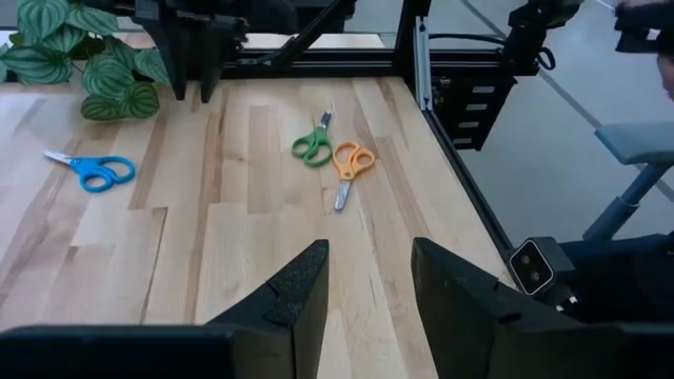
Swiping the green scissors at (308, 145) toward the gripper: right or left, from the camera's view?
(A) left
(B) right
B
To move the view from the green scissors at (308, 145) over to the blue scissors at (90, 167), should the camera pan right or left?
(A) right
(B) left
B
